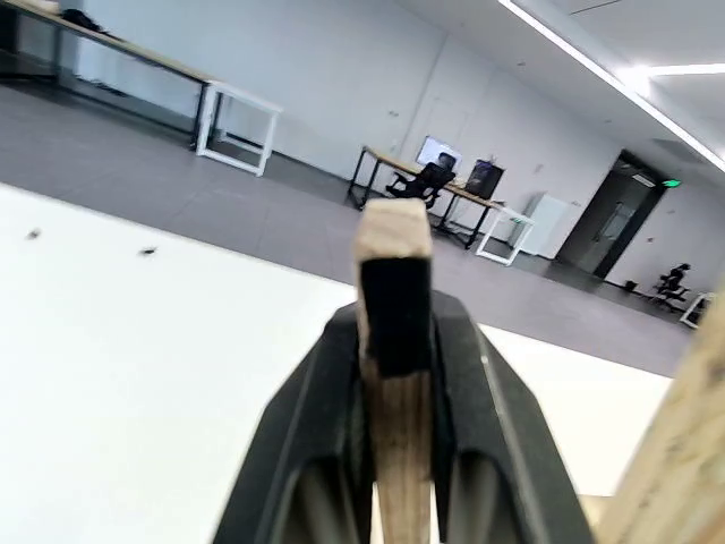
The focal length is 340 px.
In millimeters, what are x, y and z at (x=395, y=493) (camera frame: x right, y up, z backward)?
(5, -48, -81)

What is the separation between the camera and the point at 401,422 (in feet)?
0.230

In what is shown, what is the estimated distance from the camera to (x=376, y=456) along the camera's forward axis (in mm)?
74

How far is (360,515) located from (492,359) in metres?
0.037

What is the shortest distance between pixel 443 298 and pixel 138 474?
233mm

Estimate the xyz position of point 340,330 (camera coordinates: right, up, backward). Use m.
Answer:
(-0.007, -0.009, -0.073)

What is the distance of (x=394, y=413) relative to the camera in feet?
0.227

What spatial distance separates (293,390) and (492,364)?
0.037m

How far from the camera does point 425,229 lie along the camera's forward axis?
6.5 cm

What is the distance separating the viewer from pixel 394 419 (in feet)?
0.229

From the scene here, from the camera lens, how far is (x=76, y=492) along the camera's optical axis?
0.188m

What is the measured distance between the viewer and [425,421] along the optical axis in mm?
70

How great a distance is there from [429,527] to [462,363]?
0.173ft

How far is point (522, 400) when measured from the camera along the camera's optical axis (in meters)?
0.061

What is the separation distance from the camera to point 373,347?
0.063 meters

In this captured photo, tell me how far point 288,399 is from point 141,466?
218 millimetres

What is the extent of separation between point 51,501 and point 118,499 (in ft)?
0.103

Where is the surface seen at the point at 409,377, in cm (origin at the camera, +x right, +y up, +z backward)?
(0.7, -1.7, -6.6)
